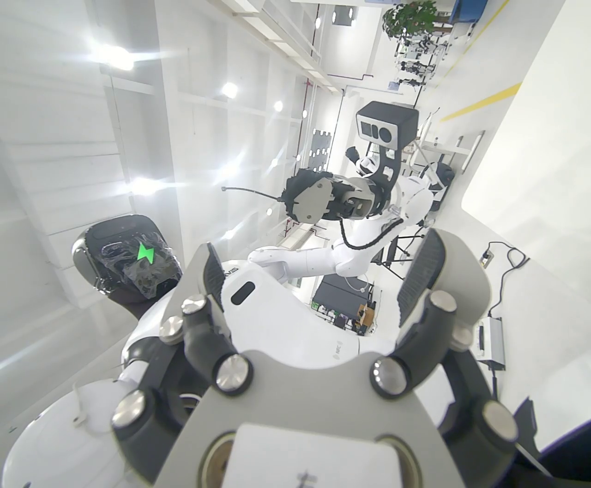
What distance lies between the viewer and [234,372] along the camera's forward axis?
62mm

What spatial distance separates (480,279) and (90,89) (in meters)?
3.32

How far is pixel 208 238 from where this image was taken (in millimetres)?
4719

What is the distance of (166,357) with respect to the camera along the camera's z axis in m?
0.08

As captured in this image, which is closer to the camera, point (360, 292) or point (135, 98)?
point (135, 98)

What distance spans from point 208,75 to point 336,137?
14.048 feet

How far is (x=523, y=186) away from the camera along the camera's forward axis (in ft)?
1.31

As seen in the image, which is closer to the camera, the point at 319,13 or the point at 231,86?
the point at 231,86

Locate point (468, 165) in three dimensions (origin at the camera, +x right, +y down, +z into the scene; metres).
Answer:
(1.899, -0.771, 2.515)

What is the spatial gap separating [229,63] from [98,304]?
4.68 m

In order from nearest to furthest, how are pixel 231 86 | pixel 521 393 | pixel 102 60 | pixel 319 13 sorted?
pixel 521 393 → pixel 102 60 → pixel 231 86 → pixel 319 13

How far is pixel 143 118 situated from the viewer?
2.85 meters

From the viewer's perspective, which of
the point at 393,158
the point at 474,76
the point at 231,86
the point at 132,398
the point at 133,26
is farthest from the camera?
the point at 231,86

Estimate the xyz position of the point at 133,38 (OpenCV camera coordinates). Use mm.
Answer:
(-2190, -2311, 2494)

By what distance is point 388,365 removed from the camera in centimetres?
6.3

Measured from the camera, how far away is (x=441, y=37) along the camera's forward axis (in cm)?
498.5

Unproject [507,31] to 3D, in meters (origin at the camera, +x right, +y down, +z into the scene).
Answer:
(2.486, -2.518, 2.613)

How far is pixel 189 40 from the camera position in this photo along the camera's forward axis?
3.15 meters

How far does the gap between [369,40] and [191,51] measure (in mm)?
5157

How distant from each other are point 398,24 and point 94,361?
908.4 cm

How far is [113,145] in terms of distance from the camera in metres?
2.44

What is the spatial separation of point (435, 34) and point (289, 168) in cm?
511.7

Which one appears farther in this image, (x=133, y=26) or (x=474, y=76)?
(x=474, y=76)
